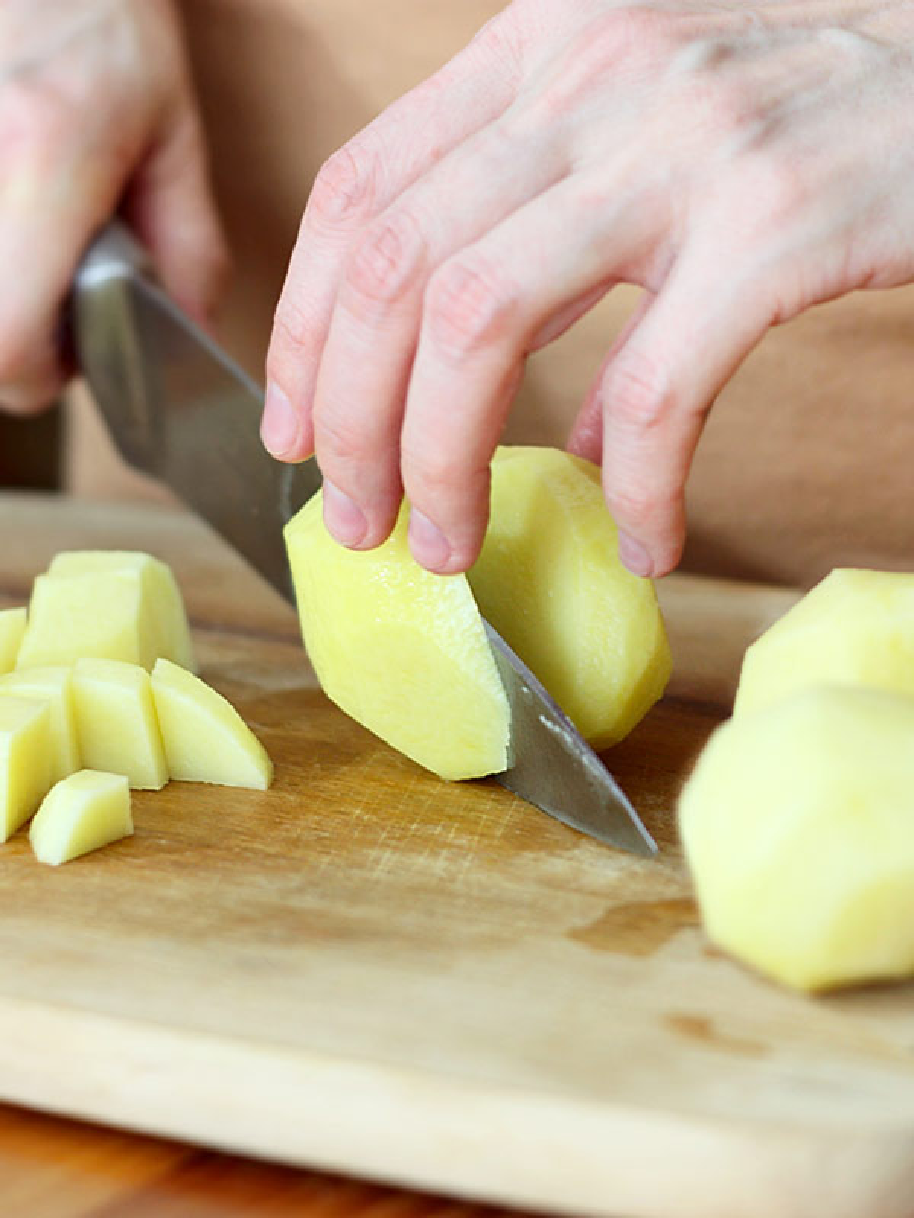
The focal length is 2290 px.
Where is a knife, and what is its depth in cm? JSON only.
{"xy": [261, 495], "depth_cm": 50.4}
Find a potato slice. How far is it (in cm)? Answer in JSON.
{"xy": [570, 591], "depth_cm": 42.9}
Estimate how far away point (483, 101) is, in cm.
42.1
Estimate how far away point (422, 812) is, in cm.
42.3
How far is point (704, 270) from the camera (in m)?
0.38
